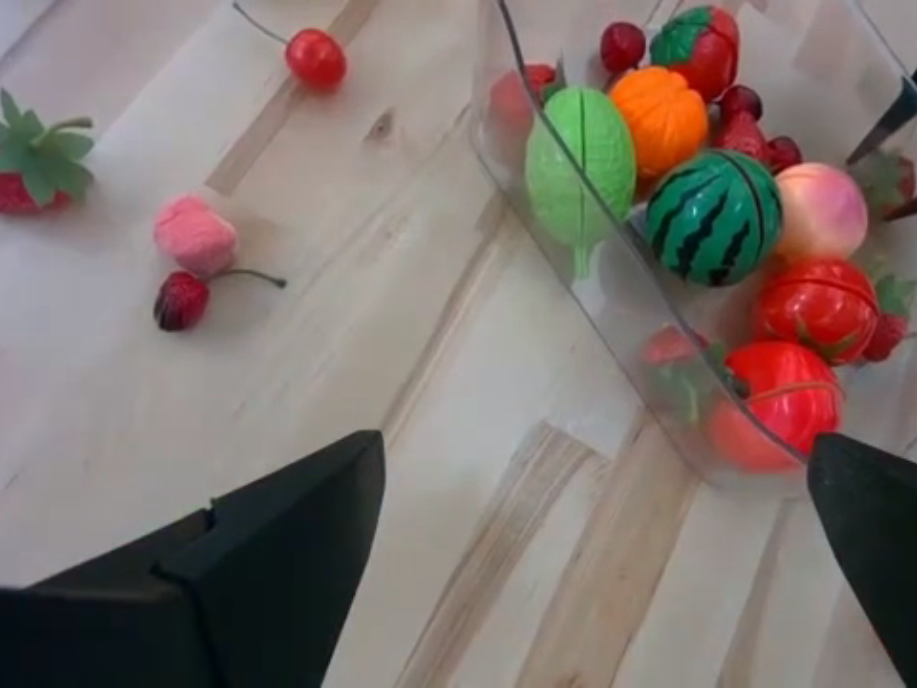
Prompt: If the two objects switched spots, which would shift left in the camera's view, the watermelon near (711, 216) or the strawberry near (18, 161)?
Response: the watermelon

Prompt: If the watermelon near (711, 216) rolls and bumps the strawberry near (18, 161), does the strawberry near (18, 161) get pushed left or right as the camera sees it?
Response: left

